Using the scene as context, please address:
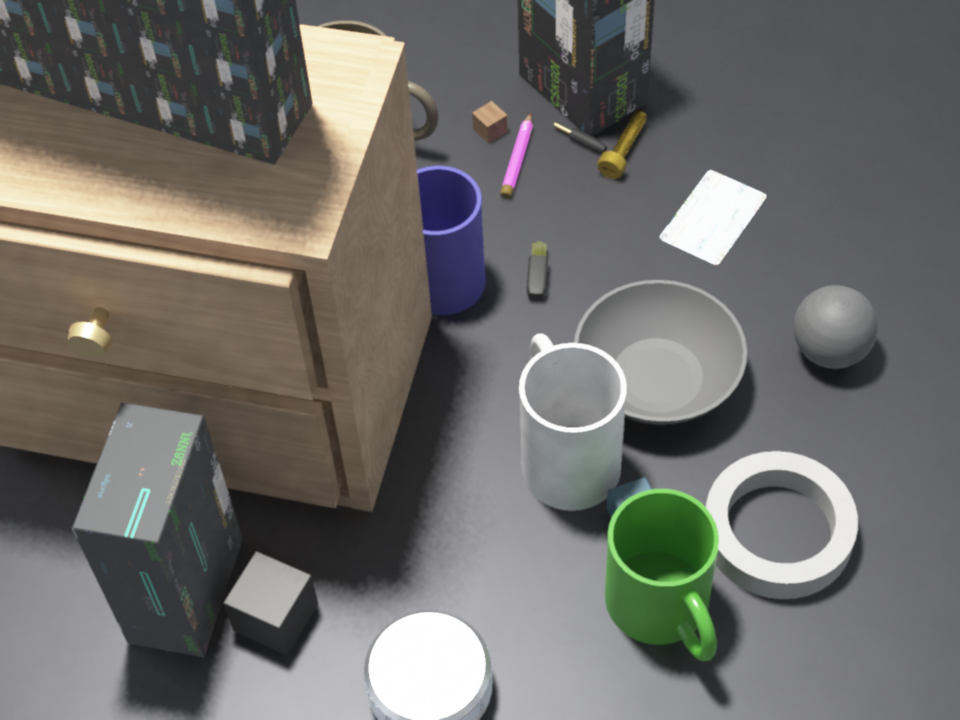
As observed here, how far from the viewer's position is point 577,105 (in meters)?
1.404

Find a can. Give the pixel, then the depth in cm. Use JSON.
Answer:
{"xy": [428, 669], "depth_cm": 111.0}

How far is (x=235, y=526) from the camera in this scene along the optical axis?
1186 mm

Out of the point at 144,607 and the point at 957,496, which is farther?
the point at 957,496

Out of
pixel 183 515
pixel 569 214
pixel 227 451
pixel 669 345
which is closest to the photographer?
pixel 183 515

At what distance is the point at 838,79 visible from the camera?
1.448 meters

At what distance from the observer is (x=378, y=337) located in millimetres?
1143

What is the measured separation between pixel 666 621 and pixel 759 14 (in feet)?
2.052

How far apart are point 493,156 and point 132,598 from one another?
0.513 meters

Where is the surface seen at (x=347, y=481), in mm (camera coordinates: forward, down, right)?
(1190, 87, -94)

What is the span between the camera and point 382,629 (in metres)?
1.131

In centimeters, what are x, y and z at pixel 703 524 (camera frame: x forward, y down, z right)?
(112.2, 11.0, 15.0)

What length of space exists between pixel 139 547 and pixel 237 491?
20.4 cm

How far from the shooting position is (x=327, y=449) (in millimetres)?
1149

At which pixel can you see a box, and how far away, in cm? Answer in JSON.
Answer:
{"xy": [160, 528], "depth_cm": 102.8}

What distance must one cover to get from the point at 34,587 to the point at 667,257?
550mm

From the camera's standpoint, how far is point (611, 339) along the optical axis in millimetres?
1285

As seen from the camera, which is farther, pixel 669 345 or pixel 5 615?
pixel 669 345

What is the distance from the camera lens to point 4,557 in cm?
120.9
